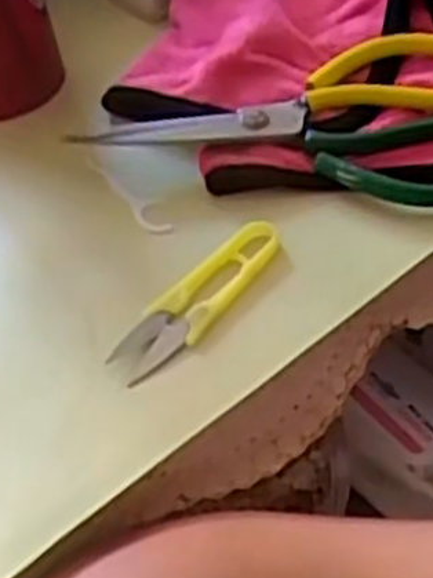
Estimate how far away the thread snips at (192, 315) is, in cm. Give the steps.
Opposite edges: (277, 231), (127, 382)
Actual span ≈ 8.9 cm
Apparent span = √((277 − 127)² + (382 − 231)²) = 213 px
Focal length ≈ 990 px
Distance from the camera = focal length × actual span ÷ apparent span = 990 × 8.9 ÷ 213 = 41.4 cm
